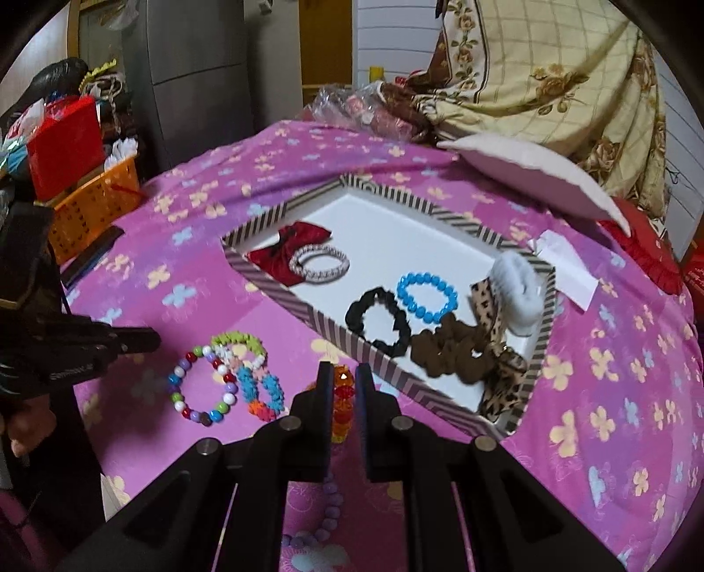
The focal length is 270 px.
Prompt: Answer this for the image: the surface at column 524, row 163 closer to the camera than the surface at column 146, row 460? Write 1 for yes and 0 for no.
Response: 0

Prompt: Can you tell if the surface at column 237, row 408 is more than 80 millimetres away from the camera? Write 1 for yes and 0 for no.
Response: 1

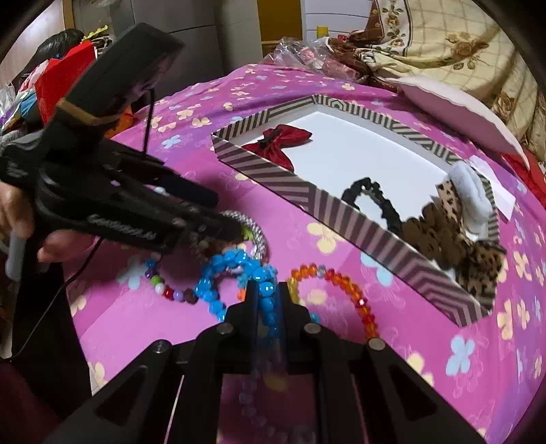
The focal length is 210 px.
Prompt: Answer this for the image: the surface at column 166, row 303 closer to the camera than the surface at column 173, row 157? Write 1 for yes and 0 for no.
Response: 1

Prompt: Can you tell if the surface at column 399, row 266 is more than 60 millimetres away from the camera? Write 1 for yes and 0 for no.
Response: 1

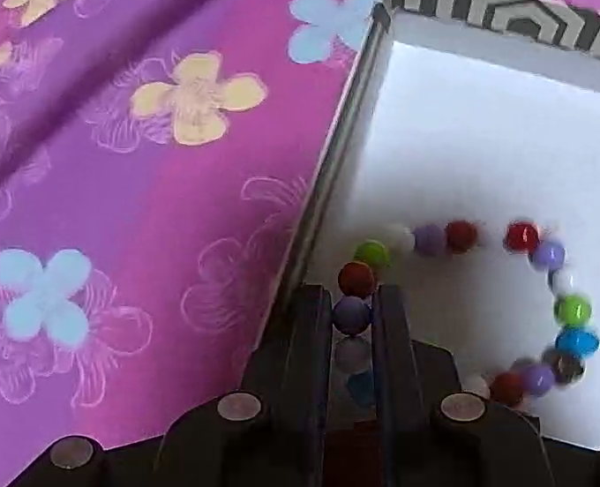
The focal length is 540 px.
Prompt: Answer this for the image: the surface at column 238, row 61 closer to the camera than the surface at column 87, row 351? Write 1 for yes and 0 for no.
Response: 0

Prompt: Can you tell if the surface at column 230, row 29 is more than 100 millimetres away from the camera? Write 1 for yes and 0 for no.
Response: 1

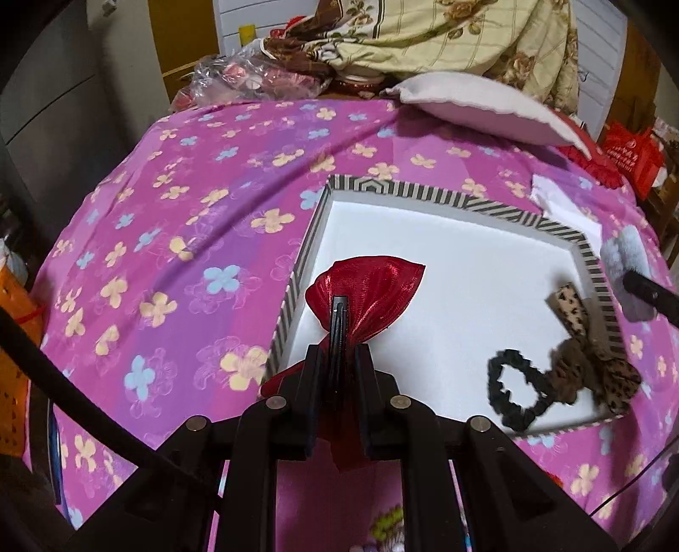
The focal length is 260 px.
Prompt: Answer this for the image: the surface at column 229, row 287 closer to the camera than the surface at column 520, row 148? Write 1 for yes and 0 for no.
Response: 1

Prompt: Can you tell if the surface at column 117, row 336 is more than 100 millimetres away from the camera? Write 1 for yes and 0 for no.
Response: 1

